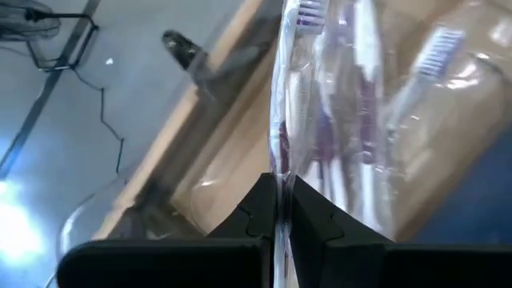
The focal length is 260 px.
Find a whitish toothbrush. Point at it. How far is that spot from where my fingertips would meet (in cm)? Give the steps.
Where the fingertips would meet: at (281, 191), depth ≈ 11.0 cm
Whitish toothbrush: at (442, 46), depth ≈ 16.6 cm
Forward = object depth − fingertip depth = 16.6 − 11.0 = 5.6 cm
Right of the fingertips ≈ 10.9 cm
Down from the fingertips ≈ -8.4 cm
Straight-line distance = √(forward² + right² + down²) = √(5.6² + 10.9² + (-8.4)²) = 14.9 cm
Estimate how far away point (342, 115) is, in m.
0.171
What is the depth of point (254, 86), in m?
0.211
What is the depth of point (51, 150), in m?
1.465
